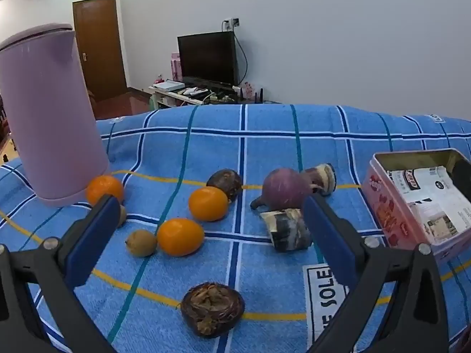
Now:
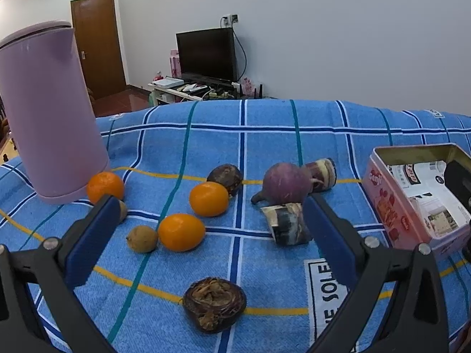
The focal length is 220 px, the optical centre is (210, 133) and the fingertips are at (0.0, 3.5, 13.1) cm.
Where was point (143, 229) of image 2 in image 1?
[142, 233]
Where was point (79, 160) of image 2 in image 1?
[81, 165]
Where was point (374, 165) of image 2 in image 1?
[374, 170]
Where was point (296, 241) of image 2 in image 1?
[295, 247]
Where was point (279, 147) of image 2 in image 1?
[279, 153]
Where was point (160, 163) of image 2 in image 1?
[160, 167]
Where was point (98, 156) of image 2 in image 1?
[98, 160]
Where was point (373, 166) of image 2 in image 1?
[373, 172]
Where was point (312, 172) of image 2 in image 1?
[312, 177]
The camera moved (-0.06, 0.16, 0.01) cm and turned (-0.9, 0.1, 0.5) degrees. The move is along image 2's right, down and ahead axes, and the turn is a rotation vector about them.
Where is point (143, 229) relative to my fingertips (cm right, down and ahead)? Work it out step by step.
Match in image 1: (142, 233)
Lens distortion: too large to triangulate
Depth ≈ 18.0 cm
Right of the camera ≈ -6.2 cm
Down from the camera ≈ 8.8 cm
Offset = (right, down, depth) - fingertips = (-6.2, 8.8, 18.0) - (0.0, 3.5, 13.1) = (-6.2, 5.3, 4.9) cm
Is that point where the fingertips would close? no
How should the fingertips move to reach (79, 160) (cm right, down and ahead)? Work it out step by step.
Match in image 1: (81, 165)
Lens distortion: too large to triangulate
Depth ≈ 25.1 cm
Right of the camera ≈ -17.2 cm
Down from the camera ≈ 3.6 cm
Offset = (right, down, depth) - fingertips = (-17.2, 3.6, 25.1) - (0.0, 3.5, 13.1) = (-17.2, 0.1, 12.0) cm
Is that point where the fingertips would close? no
